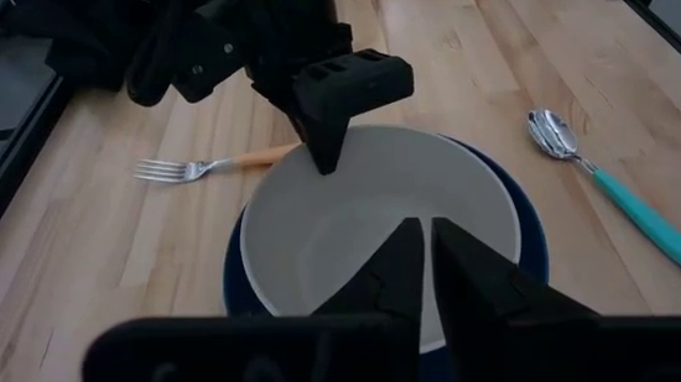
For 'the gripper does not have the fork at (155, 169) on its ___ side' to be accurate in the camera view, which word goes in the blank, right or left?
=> right
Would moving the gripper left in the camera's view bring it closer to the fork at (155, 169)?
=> yes
